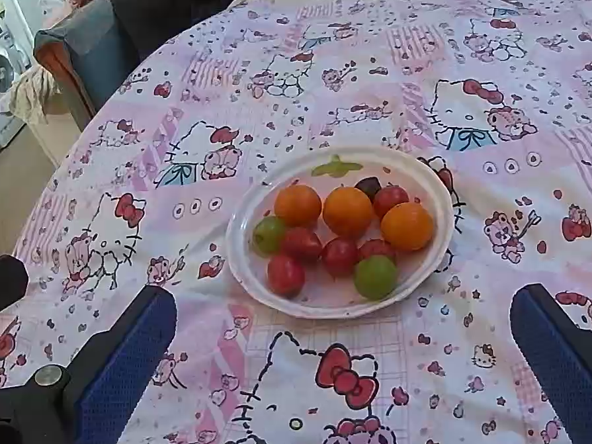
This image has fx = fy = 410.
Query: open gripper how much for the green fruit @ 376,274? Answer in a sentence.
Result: From the image, the width of the green fruit @ 376,274 is estimated at 3.3 centimetres.
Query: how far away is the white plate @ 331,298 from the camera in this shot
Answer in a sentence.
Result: From the lens, the white plate @ 331,298 is about 31.2 centimetres away.
